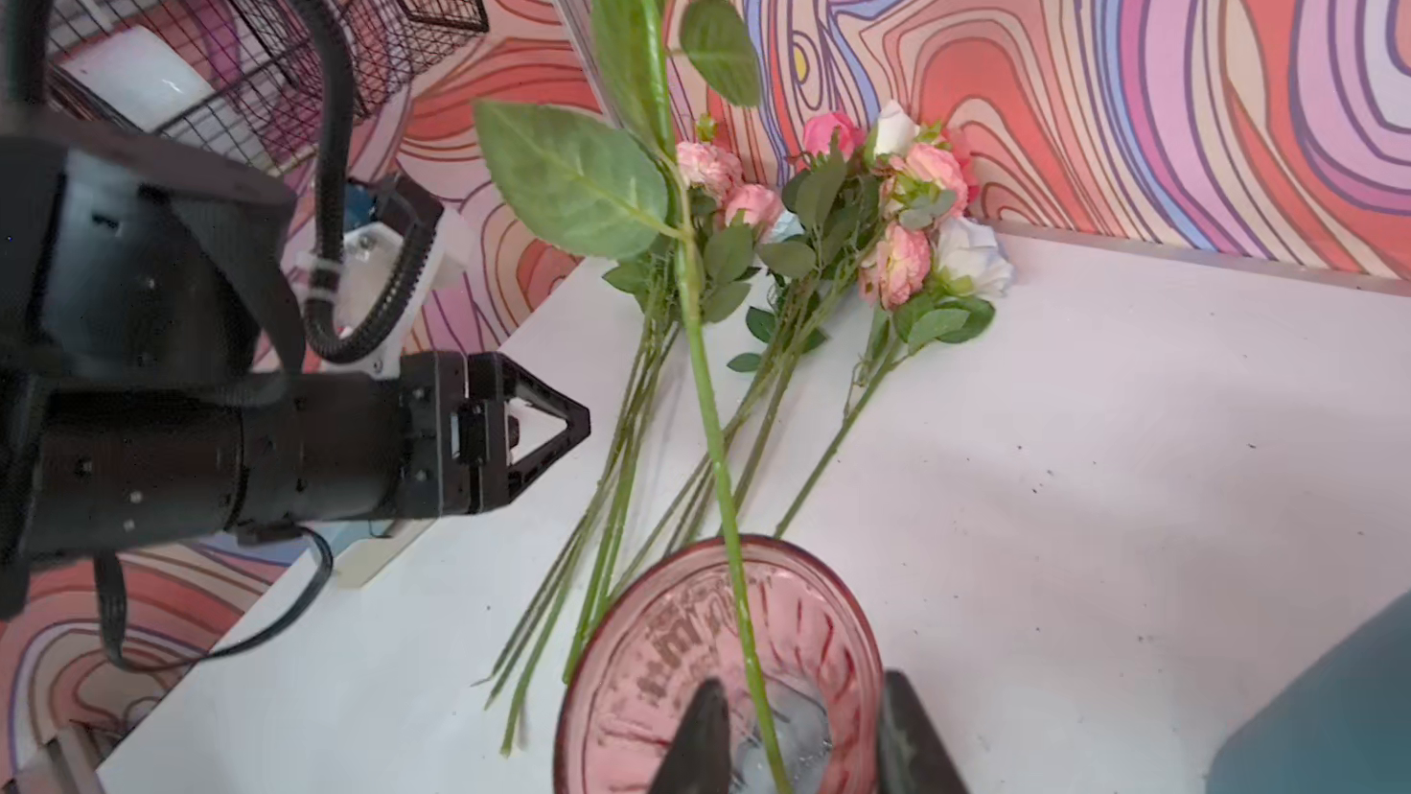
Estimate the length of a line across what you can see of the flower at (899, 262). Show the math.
True size: about 6.7 cm
Opposite edges: (872, 302), (921, 232)
Size in pixels = sqrt((921 - 872)^2 + (302 - 232)^2) = 85 px
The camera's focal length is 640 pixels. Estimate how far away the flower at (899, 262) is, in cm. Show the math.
Depth = focal length * true size / size in pixels = 640 * 6.7 / 85 = 50.4 cm
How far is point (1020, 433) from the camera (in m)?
0.467
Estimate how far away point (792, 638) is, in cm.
21.5
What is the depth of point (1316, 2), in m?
0.428
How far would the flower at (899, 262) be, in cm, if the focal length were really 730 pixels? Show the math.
Depth = focal length * true size / size in pixels = 730 * 6.7 / 85 = 57.5 cm
